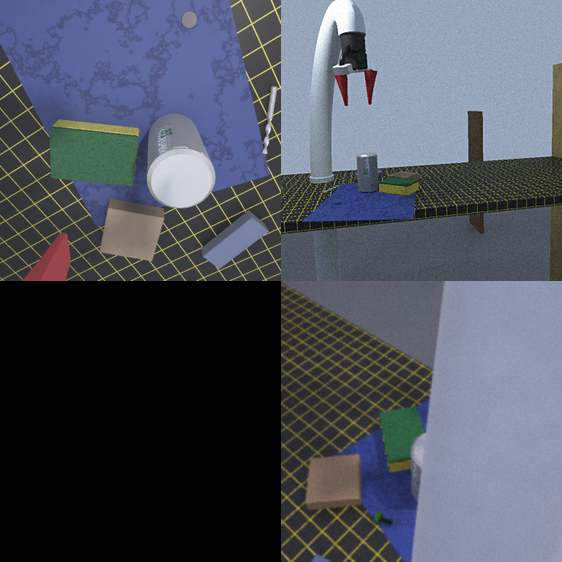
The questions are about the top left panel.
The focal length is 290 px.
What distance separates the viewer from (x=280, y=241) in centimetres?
44.2

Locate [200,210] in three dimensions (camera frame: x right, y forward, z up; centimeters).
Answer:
(9.0, 42.6, -10.5)

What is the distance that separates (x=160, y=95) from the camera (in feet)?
1.193

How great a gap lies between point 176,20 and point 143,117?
124 millimetres

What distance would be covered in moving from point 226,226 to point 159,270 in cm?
13.7

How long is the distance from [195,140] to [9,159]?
267mm

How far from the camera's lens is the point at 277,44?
0.335 meters

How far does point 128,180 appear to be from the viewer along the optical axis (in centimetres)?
37.2

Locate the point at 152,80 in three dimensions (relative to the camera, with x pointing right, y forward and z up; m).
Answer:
(0.015, 0.357, 0.075)

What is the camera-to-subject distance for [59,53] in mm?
350

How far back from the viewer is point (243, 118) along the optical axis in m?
0.370

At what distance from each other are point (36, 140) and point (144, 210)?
0.179m

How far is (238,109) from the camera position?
36.6cm

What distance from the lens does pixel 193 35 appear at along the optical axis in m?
0.335

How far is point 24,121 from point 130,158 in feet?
0.498

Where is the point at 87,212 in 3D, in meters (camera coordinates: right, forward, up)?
(-0.080, 0.435, -0.109)

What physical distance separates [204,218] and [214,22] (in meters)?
0.275

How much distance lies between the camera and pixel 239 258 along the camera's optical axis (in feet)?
1.502
